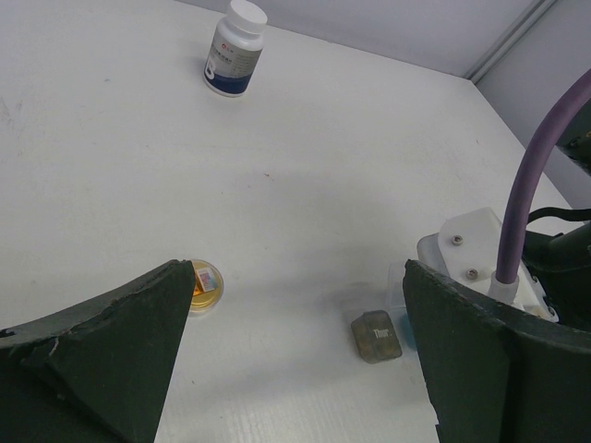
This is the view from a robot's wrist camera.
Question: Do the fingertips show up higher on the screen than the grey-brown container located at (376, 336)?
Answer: Yes.

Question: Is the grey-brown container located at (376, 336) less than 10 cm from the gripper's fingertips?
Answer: no

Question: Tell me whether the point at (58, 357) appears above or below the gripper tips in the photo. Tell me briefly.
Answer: The point at (58, 357) appears below the gripper tips in the photo.

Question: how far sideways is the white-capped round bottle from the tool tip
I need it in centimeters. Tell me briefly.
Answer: About 6.5 cm to the left.

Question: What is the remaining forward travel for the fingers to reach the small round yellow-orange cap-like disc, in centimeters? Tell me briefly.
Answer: Close to 3.8 cm.

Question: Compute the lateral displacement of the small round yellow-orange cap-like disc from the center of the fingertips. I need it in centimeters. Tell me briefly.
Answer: Roughly 6.2 cm to the left.

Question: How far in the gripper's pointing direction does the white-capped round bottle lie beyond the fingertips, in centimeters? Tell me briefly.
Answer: 28.1 cm ahead.

